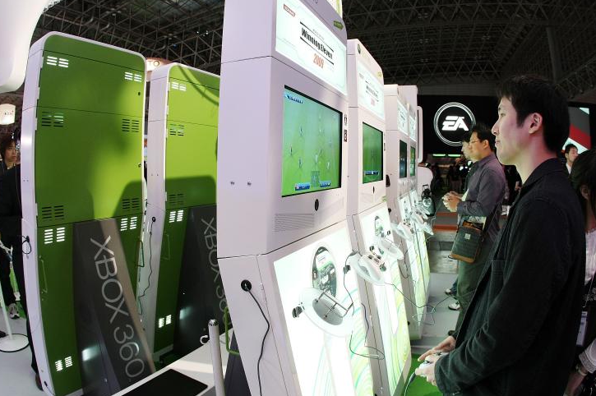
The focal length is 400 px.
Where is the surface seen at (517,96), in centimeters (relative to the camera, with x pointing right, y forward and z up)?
(68, 126, 32)

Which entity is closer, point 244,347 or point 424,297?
point 244,347

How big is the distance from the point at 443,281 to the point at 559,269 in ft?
15.6

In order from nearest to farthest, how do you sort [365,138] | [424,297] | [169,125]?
[365,138]
[169,125]
[424,297]

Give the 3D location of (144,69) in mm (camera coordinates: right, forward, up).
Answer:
(-1133, 2963, 948)

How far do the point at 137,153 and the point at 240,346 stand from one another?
6.83 ft

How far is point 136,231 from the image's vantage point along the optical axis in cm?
299

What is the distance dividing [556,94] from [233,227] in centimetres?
108

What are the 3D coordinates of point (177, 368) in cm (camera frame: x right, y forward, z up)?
(-66, 221, -94)

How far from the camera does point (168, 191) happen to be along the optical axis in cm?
319

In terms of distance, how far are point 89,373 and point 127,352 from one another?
270 millimetres

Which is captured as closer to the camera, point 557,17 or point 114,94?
point 114,94

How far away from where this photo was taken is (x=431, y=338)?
150 inches

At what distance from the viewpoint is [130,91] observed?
2.86 metres

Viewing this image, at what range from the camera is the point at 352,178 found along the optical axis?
226 centimetres

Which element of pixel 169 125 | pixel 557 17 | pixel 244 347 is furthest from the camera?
pixel 557 17

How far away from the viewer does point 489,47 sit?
19.0 meters

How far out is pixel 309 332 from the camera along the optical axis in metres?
1.46

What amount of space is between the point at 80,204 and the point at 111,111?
0.67 metres

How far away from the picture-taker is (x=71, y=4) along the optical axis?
1315cm

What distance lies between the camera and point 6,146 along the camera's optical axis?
11.6 ft

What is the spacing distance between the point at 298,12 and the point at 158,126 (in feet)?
6.54

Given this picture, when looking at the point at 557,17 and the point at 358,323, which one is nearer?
the point at 358,323
